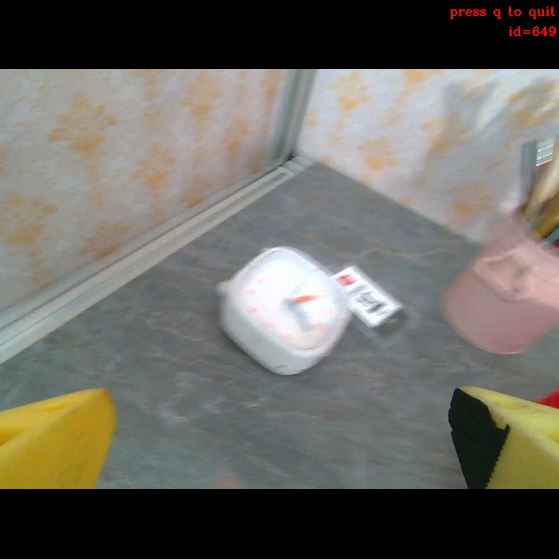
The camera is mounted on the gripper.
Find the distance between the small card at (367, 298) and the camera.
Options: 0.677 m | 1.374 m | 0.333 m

0.333 m

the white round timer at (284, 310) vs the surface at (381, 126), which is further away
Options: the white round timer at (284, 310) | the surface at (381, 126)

the surface at (381, 126)

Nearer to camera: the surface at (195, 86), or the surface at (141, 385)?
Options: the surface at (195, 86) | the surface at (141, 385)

the surface at (141, 385)

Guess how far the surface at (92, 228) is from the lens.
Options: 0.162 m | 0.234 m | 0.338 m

0.338 m

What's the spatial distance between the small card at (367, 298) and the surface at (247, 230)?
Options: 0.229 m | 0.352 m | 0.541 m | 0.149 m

0.149 m

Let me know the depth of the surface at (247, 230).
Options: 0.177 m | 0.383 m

0.383 m

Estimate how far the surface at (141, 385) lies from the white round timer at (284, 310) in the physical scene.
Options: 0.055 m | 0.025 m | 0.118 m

0.118 m

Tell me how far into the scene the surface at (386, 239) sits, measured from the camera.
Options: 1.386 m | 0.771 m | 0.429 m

0.429 m

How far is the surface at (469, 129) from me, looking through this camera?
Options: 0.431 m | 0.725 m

0.431 m

